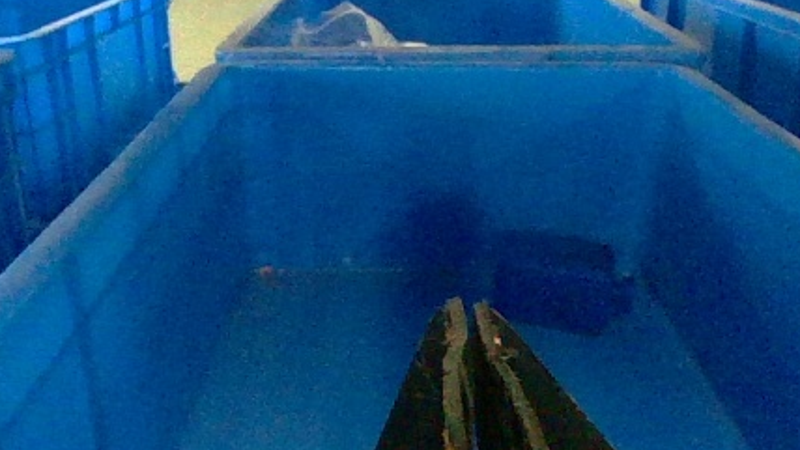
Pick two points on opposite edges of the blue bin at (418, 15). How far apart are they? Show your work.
Physical size ≈ 33.9 cm
Endpoints: (261, 14), (651, 18)
Size in the image = √((651 - 261)² + (18 - 14)²) = 390 px
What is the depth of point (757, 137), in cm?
37.7
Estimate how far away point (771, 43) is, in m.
0.62
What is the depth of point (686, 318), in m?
0.46
